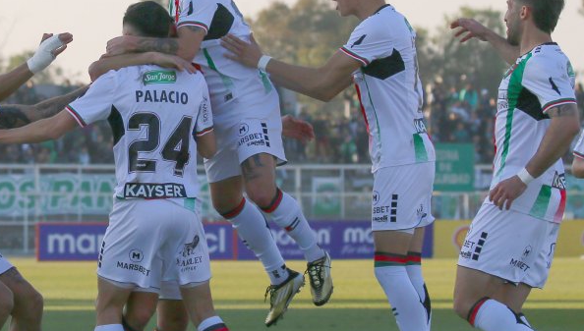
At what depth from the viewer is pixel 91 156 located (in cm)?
7615

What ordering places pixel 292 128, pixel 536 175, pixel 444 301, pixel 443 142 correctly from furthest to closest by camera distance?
pixel 443 142, pixel 444 301, pixel 292 128, pixel 536 175

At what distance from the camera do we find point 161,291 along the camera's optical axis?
17.2 meters

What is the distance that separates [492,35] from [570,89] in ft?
9.74

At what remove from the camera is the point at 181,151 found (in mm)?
15800

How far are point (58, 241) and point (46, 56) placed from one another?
157ft

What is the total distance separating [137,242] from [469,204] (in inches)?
2139

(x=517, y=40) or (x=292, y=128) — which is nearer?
(x=517, y=40)

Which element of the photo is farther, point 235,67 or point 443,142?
point 443,142

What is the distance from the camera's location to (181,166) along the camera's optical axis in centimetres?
1586

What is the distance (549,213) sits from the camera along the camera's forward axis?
16.0 m

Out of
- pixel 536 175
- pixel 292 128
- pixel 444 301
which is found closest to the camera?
pixel 536 175

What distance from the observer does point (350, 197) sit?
2692 inches

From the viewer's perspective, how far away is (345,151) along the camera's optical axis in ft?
262

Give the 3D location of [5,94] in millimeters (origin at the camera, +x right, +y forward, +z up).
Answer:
(-1820, 16581, 449)

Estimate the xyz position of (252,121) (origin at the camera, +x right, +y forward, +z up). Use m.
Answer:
(-0.28, 18.14, 0.31)

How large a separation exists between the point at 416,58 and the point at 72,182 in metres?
50.3

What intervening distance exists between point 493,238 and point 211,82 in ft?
9.74

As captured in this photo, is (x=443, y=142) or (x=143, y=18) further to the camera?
(x=443, y=142)

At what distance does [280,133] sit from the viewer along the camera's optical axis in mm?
18594

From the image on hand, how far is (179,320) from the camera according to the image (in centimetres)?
1724

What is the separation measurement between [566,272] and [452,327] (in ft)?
78.4

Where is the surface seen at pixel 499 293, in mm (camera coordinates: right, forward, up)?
(1292, 16244, -794)
